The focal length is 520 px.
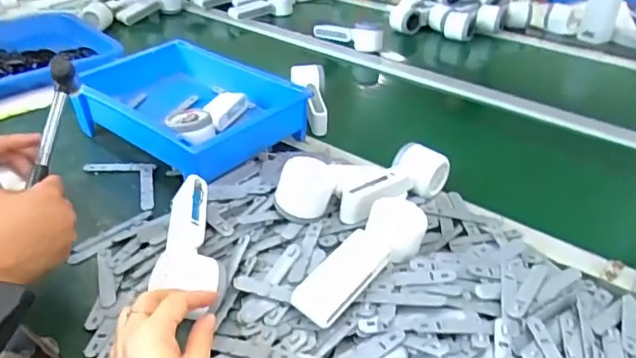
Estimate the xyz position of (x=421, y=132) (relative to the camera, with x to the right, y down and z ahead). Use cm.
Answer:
(45.5, -20.6, 228.2)

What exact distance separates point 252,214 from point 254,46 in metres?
0.940

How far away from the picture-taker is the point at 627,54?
120.9 cm

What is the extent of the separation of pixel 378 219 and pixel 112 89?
1.678 feet

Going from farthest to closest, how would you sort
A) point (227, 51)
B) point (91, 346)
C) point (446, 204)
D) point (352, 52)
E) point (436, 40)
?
1. point (227, 51)
2. point (436, 40)
3. point (352, 52)
4. point (446, 204)
5. point (91, 346)

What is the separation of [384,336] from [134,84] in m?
0.603

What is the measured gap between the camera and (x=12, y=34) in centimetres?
111.0

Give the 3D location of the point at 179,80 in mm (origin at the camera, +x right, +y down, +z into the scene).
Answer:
(-238, -170, 895)

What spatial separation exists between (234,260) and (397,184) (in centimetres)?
21.5

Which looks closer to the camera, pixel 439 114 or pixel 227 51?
pixel 227 51

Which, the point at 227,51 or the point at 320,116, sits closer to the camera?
the point at 320,116

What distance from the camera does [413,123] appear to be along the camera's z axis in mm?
2296

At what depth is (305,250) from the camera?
531 millimetres

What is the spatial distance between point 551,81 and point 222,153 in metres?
1.004

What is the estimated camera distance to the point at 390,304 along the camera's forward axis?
1.535 feet

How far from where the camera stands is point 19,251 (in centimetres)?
46.1

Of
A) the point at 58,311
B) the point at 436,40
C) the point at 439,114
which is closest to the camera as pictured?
the point at 58,311

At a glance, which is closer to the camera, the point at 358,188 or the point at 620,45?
the point at 358,188

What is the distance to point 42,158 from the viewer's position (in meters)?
0.528

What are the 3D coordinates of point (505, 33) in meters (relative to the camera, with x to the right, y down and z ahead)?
(0.445, -0.347, 1.236)

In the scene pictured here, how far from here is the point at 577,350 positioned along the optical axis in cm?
43.3

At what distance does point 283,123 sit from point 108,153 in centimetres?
26.4

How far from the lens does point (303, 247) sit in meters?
0.535
